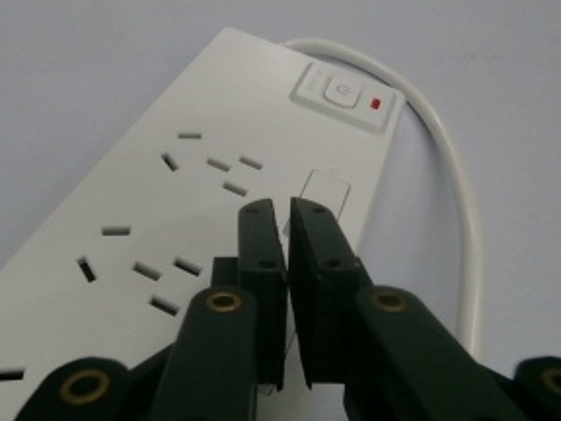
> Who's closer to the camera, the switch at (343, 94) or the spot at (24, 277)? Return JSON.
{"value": "spot at (24, 277)"}
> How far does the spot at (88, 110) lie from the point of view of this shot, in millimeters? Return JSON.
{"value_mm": 173}
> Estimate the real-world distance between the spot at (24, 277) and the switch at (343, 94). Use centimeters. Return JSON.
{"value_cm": 13}
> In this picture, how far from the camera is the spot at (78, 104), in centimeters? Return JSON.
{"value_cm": 17}
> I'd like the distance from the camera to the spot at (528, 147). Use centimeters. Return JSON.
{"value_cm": 21}
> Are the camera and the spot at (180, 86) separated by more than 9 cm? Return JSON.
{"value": true}
